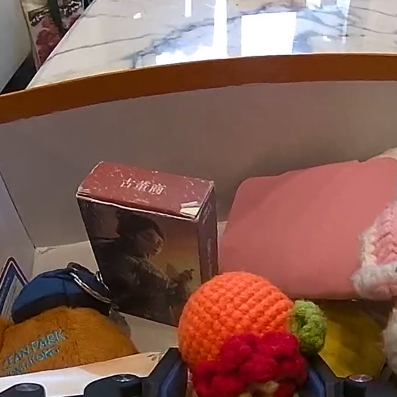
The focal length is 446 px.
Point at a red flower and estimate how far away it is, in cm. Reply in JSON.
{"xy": [247, 373], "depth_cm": 11.4}
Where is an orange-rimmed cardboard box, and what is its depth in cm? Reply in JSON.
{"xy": [230, 73], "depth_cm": 20.2}
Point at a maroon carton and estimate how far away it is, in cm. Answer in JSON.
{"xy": [153, 239], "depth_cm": 17.8}
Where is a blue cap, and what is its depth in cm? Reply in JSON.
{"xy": [54, 294], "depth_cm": 17.8}
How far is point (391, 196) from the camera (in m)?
0.19
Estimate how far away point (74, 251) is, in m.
0.26
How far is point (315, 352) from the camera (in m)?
0.12
